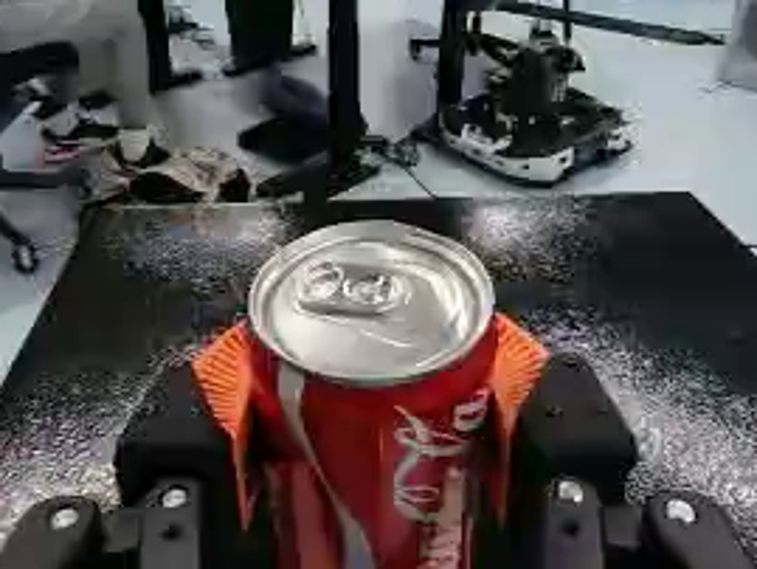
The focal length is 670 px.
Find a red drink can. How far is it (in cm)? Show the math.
Pixel: (370, 316)
Endpoints: (260, 432), (485, 432)
Size in pixels = 485 - 260 = 225 px
Physical size ≈ 5.1 cm
Depth = focal length * physical size / size in pixels = 670 * 5.1 / 225 = 15.2 cm
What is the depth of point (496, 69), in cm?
293.9
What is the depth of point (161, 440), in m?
0.134
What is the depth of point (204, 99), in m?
2.967
